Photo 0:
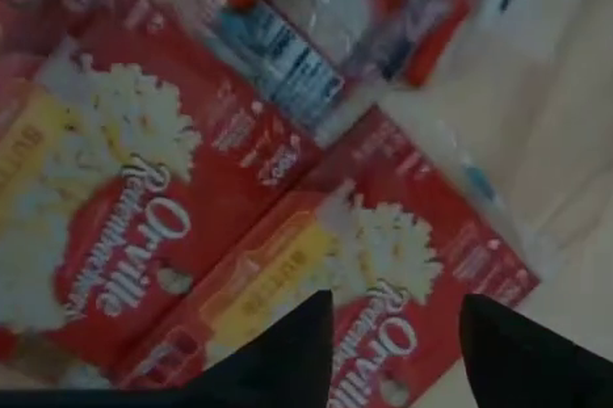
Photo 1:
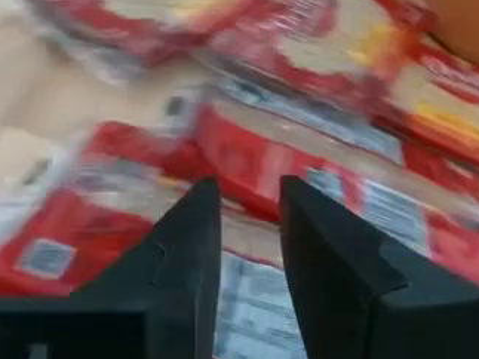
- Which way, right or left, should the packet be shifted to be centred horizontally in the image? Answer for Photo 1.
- Right
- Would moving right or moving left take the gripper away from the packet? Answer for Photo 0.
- Right
